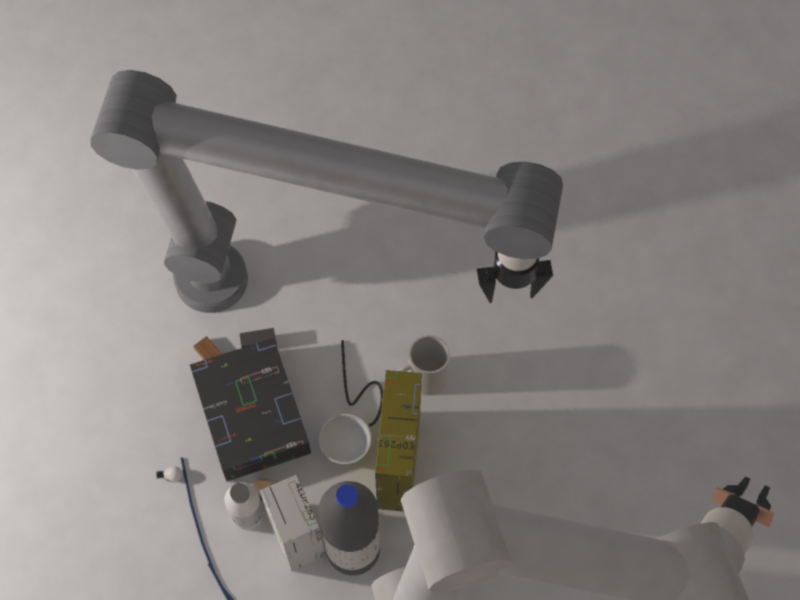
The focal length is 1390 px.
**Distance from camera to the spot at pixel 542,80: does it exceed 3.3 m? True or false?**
False.

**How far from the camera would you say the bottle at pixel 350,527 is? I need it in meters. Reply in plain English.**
The photo places the bottle at pixel 350,527 at a depth of 2.02 m.

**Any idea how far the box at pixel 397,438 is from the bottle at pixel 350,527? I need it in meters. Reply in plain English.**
Between the box at pixel 397,438 and the bottle at pixel 350,527, the distance is 0.18 m.

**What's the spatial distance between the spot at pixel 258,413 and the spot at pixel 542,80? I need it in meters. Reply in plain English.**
Taking depth into account, the spot at pixel 258,413 and the spot at pixel 542,80 are 0.86 m apart.

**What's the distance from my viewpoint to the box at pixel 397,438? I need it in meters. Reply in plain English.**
The distance between the lens and the box at pixel 397,438 is 2.13 m.

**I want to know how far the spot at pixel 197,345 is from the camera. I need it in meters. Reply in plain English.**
The scene depth at the spot at pixel 197,345 is 2.39 m.

